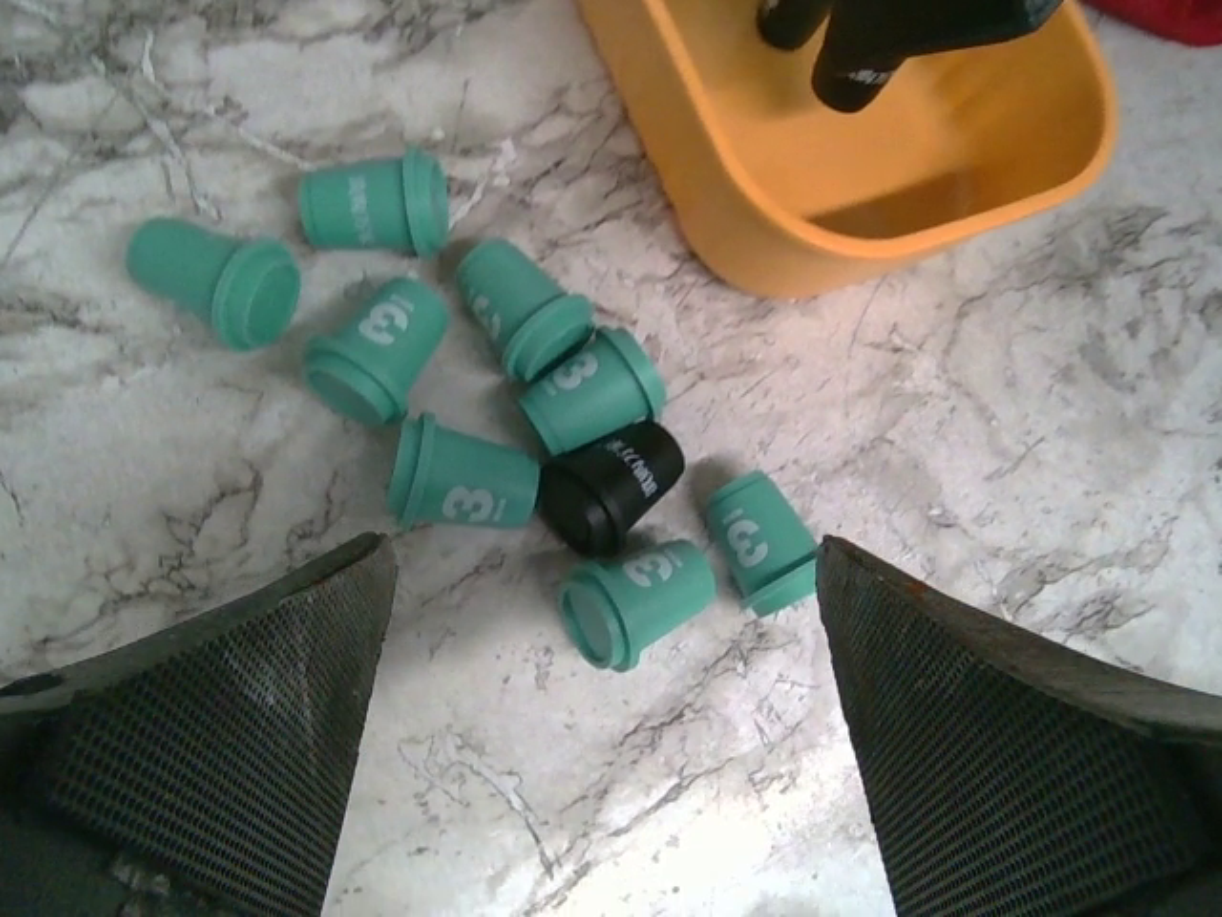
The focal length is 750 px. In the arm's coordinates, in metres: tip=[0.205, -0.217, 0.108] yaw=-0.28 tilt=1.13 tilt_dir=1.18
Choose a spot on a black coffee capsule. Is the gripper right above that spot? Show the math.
Black coffee capsule: pixel (596, 488)
Spot straight below the gripper: (519, 587)
Error right in the image ~ 0.018 m
Error up in the image ~ 0.027 m
Image right, in the arm's axes = (cos(yaw), sin(yaw)) = (cos(-0.28), sin(-0.28)) = (0.961, -0.276)
Image up, in the arm's axes = (-sin(yaw), cos(yaw)) = (0.276, 0.961)
Move = error right * image right + error up * image up = 0.018 * (0.961, -0.276) + 0.027 * (0.276, 0.961) = (0.025, 0.021) m
Target = tip + move = (0.205, -0.217) + (0.025, 0.021) = (0.230, -0.196) m
Length of the move = sqrt(0.025**2 + 0.021**2) = 0.033 m
Lined up (within 0.02 m)? 0.033 >= 0.02, so no
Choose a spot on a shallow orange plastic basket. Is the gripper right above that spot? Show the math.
Shallow orange plastic basket: pixel (829, 191)
Spot straight below the gripper: (519, 587)
Error right in the image ~ 0.121 m
Error up in the image ~ 0.161 m
Image right, in the arm's axes = (cos(yaw), sin(yaw)) = (cos(-0.28), sin(-0.28)) = (0.961, -0.276)
Image up, in the arm's axes = (-sin(yaw), cos(yaw)) = (0.276, 0.961)
Move = error right * image right + error up * image up = 0.121 * (0.961, -0.276) + 0.161 * (0.276, 0.961) = (0.161, 0.121) m
Target = tip + move = (0.205, -0.217) + (0.161, 0.121) = (0.366, -0.096) m
Length of the move = sqrt(0.161**2 + 0.121**2) = 0.201 m
Lined up (within 0.02 m)? 0.201 >= 0.02, so no
